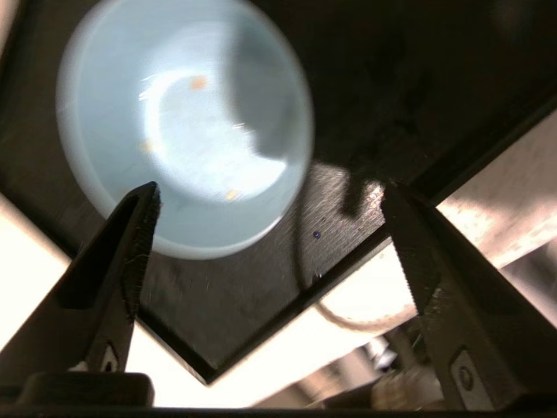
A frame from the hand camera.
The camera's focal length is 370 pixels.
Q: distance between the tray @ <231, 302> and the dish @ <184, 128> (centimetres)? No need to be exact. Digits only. 12
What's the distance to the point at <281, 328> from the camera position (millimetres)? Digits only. 258
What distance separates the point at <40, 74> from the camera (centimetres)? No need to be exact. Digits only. 24
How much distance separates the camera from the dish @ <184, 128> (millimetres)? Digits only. 223
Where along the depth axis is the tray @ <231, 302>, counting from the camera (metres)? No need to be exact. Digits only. 0.26
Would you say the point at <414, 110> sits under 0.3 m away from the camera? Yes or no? yes
